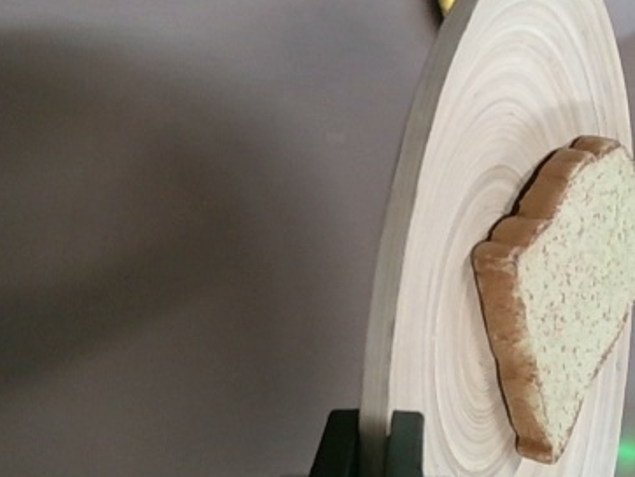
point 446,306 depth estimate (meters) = 0.202
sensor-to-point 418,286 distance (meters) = 0.179
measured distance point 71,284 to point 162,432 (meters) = 0.091
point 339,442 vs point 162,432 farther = point 162,432
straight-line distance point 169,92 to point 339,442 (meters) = 0.233
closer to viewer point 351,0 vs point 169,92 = point 169,92
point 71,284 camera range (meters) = 0.308
